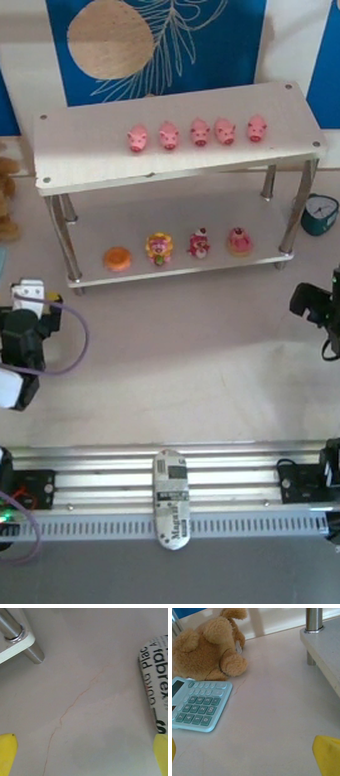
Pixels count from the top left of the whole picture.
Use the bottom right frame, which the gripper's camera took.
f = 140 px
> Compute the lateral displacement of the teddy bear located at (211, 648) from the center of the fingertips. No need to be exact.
7 centimeters to the left to line up with the teddy bear located at (211, 648).
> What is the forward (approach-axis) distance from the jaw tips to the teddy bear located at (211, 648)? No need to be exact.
About 23 centimeters.
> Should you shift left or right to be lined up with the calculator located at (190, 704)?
Going by the photo, left.
